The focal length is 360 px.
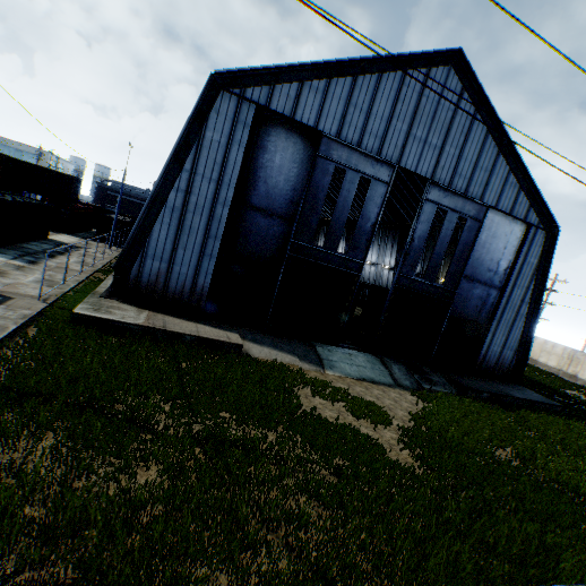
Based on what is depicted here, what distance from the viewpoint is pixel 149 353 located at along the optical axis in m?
12.7

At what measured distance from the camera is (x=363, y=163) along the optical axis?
19550 millimetres

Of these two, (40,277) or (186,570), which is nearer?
(186,570)

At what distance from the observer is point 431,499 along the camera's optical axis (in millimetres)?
9149

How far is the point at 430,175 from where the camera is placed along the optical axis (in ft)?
69.2

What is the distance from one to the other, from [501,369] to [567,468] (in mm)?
13482

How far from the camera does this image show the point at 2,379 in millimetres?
9062

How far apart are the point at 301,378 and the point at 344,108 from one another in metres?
13.6

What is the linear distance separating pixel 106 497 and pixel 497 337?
25901mm

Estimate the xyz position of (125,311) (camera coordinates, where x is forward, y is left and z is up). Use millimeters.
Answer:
(15572, 7302, -830)

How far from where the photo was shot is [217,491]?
270 inches

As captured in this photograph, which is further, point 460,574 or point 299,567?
point 460,574

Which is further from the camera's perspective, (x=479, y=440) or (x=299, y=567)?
(x=479, y=440)

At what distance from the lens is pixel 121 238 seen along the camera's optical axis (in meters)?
39.9

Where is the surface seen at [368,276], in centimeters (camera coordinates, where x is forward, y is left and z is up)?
(4743, -974, 205)

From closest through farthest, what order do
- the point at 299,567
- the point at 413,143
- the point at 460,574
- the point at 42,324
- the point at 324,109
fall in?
the point at 299,567 < the point at 460,574 < the point at 42,324 < the point at 324,109 < the point at 413,143

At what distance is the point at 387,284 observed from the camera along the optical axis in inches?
1699

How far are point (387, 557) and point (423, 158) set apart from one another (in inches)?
773

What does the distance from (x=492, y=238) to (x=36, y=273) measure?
26.8m

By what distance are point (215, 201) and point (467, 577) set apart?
16.4m

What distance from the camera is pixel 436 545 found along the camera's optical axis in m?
7.33

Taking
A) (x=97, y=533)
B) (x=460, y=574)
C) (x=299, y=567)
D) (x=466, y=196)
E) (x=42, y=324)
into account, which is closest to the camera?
(x=97, y=533)

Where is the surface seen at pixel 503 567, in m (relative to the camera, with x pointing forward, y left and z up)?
(7.31, -4.40, -5.73)
